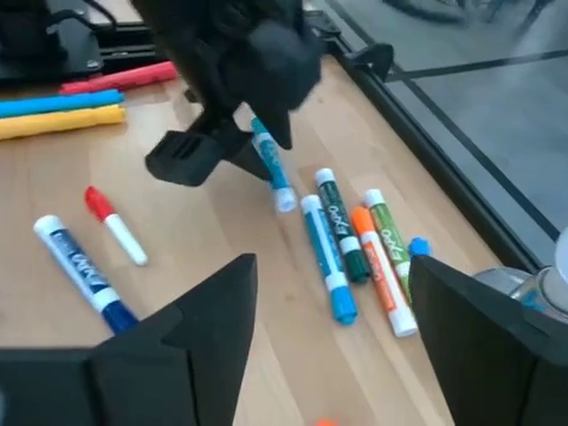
Query: If the robot clears objects from right to left in the image, which does it pick first, the orange marker at pixel 395,307 or the pink-capped marker at pixel 98,202?
(1) the pink-capped marker
(2) the orange marker
Result: 2
Query: In the camera image, which way should you move to go from the blue marker at pixel 322,240 toward the pink-capped marker at pixel 98,202, right or left?
(1) right
(2) left
Result: 2
Query: If each object's y is its pixel distance from the top edge of the image, which is farther from zero, the blue marker at pixel 322,240 or the orange marker at pixel 395,307?
(1) the blue marker
(2) the orange marker
Result: 2
Query: If this photo were rotated 360 degrees, which side would the orange marker at pixel 395,307 be on, left or right?
(1) left
(2) right
Result: 2
